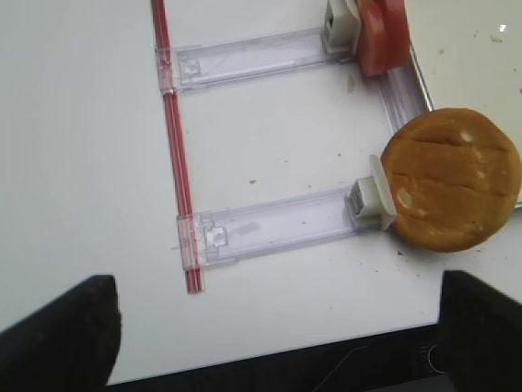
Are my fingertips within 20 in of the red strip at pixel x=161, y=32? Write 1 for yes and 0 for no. 1
